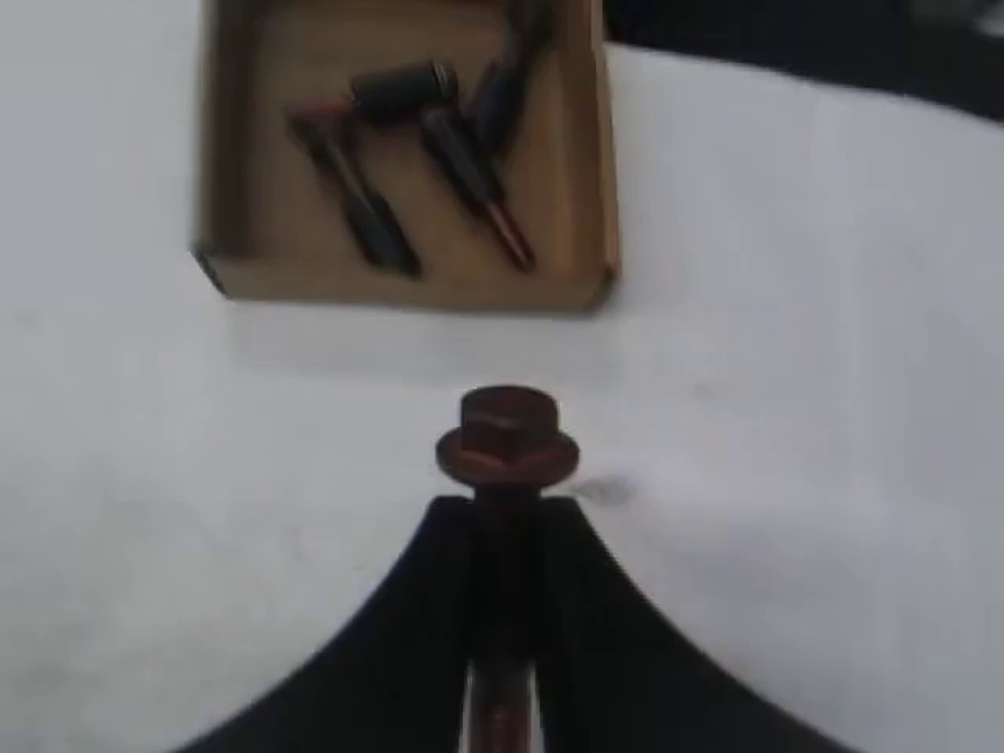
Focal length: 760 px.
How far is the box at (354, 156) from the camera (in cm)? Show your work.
True span: about 15.7 cm
Opposite edges: (198, 156), (614, 156)
Apparent span = 614 - 198 = 416 px
Depth = focal length * true span / apparent span = 760 * 15.7 / 416 = 28.7 cm
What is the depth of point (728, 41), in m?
0.390
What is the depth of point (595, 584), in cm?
8.9
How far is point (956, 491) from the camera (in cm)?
32.0
